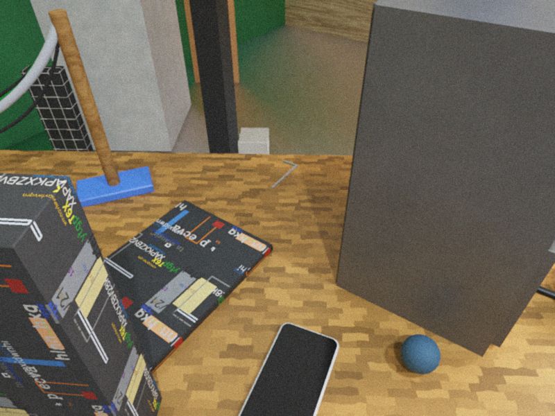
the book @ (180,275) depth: 525 mm
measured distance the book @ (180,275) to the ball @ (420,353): 297 mm
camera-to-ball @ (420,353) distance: 414 mm
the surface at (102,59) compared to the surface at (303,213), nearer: the surface at (303,213)
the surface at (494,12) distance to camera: 294 mm
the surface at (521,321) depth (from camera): 484 mm
